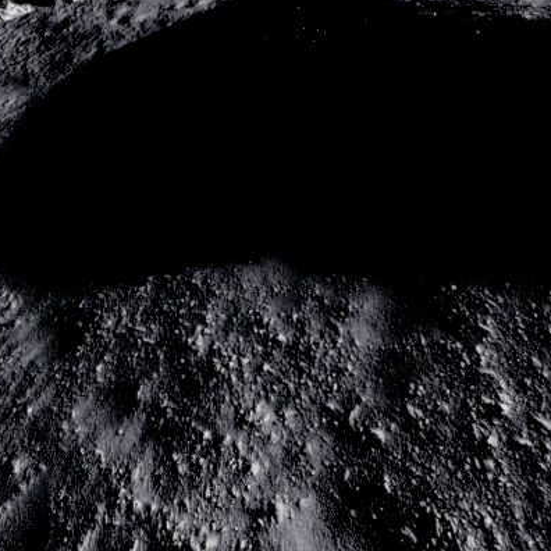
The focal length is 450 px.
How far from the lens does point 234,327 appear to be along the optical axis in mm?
4776

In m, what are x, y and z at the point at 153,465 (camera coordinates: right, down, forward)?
(-1.02, 1.60, 3.98)

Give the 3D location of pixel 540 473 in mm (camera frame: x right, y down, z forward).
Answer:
(1959, 1451, 3323)

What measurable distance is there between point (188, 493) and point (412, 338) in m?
2.37

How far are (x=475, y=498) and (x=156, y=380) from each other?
2943 mm

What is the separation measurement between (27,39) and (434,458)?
65.2ft

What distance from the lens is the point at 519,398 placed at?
12.1 feet

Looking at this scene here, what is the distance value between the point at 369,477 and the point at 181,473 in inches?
60.8

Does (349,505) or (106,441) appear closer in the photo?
(349,505)

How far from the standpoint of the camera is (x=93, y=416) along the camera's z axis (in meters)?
4.43

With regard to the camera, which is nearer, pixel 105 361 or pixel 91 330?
pixel 105 361

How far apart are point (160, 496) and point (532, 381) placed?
3217 millimetres

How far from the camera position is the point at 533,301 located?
13.9 feet

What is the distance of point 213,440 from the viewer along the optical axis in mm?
4020

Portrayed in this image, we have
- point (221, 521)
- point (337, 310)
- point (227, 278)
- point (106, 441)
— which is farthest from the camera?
point (227, 278)

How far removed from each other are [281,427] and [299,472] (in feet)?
1.31

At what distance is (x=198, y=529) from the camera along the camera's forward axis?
359 cm

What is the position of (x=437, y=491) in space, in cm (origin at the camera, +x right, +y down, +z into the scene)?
(122, 160, 341)

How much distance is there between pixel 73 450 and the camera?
4.24 meters

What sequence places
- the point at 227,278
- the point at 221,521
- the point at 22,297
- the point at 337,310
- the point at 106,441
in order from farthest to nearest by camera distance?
the point at 22,297 → the point at 227,278 → the point at 337,310 → the point at 106,441 → the point at 221,521

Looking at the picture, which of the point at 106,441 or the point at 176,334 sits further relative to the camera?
the point at 176,334

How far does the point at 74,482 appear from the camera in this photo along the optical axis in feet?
13.2

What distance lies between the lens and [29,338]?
5499mm
